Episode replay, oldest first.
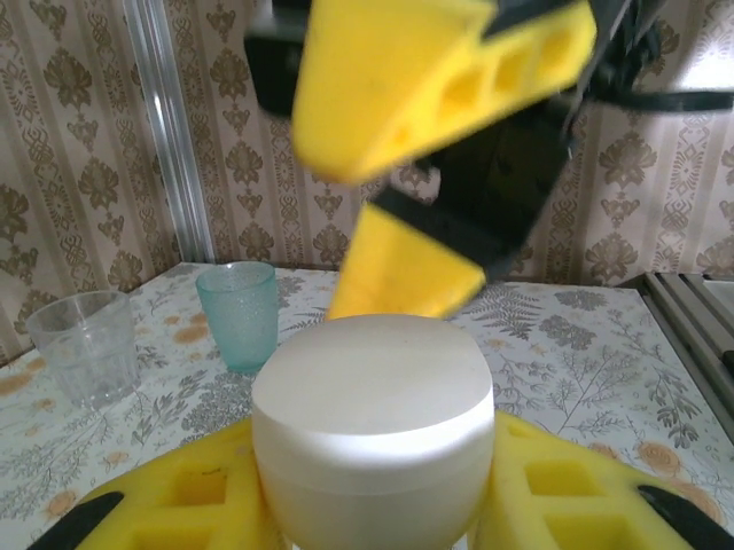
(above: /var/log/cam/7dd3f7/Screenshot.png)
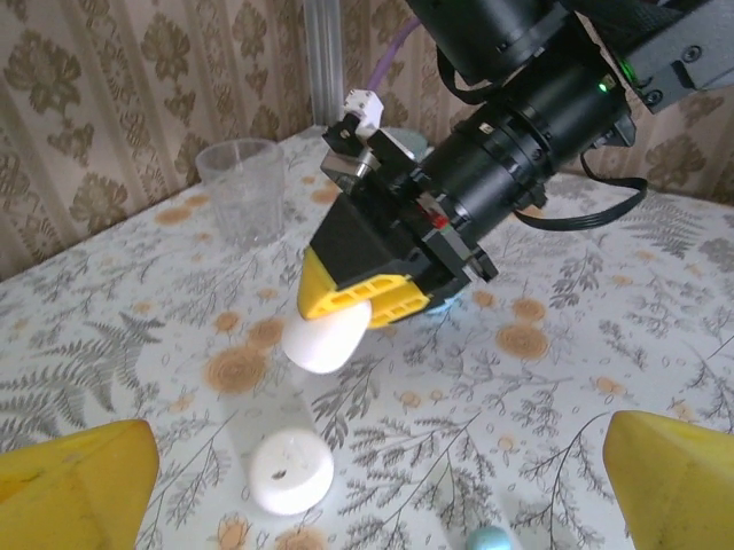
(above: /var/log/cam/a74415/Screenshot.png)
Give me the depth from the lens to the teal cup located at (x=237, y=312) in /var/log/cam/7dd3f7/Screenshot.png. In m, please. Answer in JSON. {"answer_m": 0.421}
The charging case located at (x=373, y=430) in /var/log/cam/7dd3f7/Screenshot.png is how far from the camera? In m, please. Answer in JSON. {"answer_m": 0.057}
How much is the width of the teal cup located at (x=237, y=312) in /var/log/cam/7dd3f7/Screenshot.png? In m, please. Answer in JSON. {"answer_m": 0.067}
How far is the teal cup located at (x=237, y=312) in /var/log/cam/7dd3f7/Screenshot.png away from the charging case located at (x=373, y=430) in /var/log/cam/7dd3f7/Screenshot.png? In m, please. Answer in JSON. {"answer_m": 0.386}
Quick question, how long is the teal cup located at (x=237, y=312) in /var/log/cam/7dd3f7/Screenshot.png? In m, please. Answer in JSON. {"answer_m": 0.116}
